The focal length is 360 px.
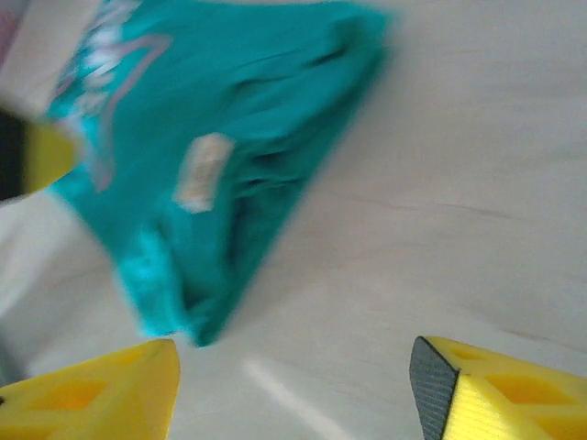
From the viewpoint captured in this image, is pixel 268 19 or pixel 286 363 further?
pixel 268 19

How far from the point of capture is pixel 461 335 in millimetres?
162

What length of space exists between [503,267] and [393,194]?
62 mm

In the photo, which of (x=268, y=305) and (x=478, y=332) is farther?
(x=268, y=305)

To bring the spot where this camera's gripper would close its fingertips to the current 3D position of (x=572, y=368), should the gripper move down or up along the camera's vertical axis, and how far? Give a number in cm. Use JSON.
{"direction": "down", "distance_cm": 2.4}

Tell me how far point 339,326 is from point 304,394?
0.137 ft

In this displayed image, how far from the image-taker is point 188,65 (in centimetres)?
24.2

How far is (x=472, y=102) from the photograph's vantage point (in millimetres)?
181

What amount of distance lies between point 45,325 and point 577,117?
1.336 feet

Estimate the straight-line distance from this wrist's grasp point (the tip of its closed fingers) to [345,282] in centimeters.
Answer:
10.5

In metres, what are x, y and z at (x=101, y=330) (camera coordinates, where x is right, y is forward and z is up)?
(-0.148, 0.282, -0.086)

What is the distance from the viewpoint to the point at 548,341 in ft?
0.48

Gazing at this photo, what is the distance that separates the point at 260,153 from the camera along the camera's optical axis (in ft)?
0.64

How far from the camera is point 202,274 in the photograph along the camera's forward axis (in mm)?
204

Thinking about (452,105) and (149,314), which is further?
(149,314)

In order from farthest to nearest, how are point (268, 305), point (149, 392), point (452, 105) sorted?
point (268, 305), point (452, 105), point (149, 392)

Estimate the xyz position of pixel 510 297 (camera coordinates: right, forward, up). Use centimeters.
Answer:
(9.7, 15.6, -3.3)

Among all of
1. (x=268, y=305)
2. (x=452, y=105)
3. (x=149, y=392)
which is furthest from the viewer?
(x=268, y=305)

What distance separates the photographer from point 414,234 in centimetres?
18.1

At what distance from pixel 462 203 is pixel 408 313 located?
0.06 m

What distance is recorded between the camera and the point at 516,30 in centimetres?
17.7

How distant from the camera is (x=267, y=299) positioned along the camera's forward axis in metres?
0.21

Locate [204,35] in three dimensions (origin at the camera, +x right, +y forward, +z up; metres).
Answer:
(-0.058, 0.246, 0.128)

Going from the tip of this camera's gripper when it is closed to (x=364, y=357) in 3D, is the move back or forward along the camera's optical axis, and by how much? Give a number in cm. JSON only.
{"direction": "forward", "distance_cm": 8.8}

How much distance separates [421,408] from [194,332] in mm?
154

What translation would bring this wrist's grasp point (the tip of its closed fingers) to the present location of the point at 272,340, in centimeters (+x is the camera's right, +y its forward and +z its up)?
(-1.1, 11.5, -3.4)

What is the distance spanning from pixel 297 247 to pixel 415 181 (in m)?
0.07
